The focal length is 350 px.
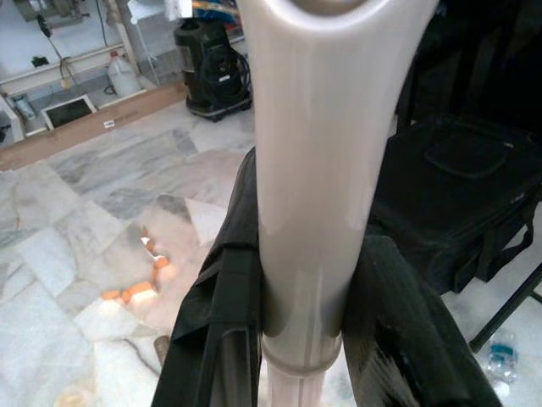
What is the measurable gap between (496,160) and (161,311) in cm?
96.3

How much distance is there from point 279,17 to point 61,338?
43.27 inches

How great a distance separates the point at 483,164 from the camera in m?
0.874

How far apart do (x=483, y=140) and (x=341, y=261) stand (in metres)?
1.052

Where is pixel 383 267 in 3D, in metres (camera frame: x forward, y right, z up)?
(0.069, 0.022, -0.013)

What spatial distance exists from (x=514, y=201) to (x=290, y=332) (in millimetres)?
899

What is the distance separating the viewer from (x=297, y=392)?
0.103m

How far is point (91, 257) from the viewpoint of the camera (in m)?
1.117

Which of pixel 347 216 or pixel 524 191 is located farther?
pixel 524 191

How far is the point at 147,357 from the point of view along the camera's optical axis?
0.852 metres

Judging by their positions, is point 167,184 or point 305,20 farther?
point 167,184

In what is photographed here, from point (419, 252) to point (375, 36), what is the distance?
747 mm

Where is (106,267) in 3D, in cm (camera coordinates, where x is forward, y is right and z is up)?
(107.5, -52.3, -19.9)

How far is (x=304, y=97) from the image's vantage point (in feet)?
0.225

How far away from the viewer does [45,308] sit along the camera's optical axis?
0.994 meters

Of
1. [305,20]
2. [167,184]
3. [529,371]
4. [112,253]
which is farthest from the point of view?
[167,184]

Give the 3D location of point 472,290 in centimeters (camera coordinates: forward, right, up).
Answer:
(87.1, 50.2, -21.9)

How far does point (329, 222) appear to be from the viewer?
0.062 metres

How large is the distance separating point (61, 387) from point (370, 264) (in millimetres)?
1017

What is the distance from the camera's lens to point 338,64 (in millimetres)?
64

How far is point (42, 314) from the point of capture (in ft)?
3.218

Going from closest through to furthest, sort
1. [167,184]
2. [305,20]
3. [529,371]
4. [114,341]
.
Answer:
1. [305,20]
2. [529,371]
3. [114,341]
4. [167,184]
